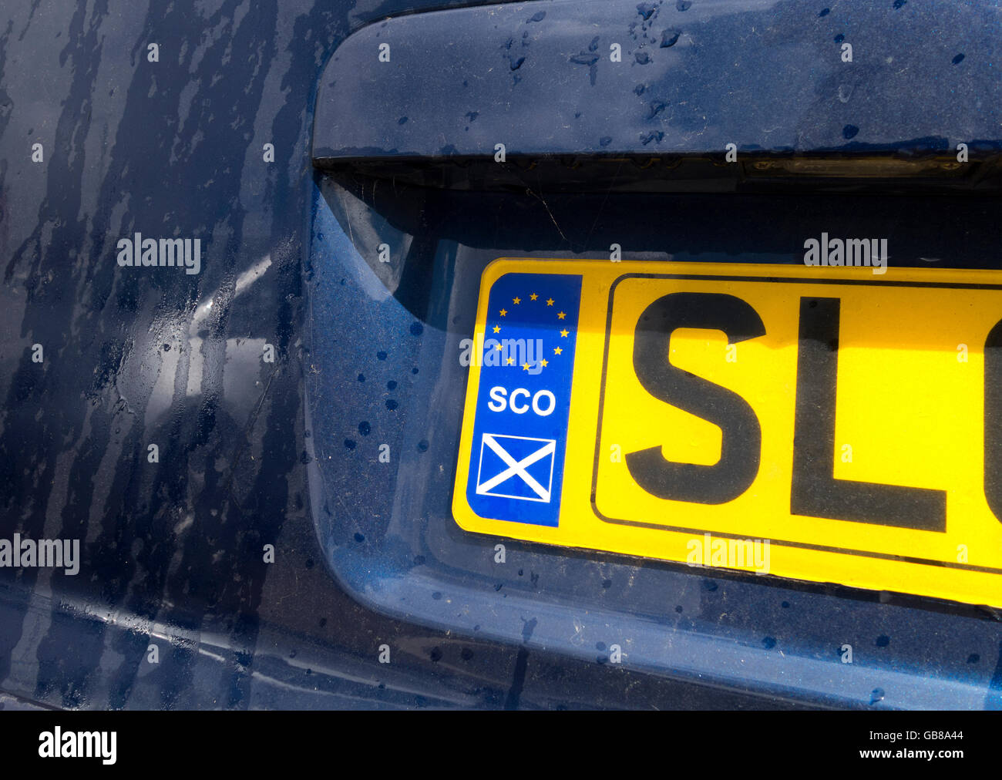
Q1. is the black letter on plate at (822, 440) closer than 6 inches to the camera
A1. No

Q2. What's the depth to the spot at (638, 79)? Round it. Use a full sentence.
A2. In this image, the depth of the spot at (638, 79) is roughly 12 inches.

Q3. please estimate depth for the spot at (688, 203)
Round it. Use a full sentence.
A3. Measured from the camera, the spot at (688, 203) is 13 inches away.

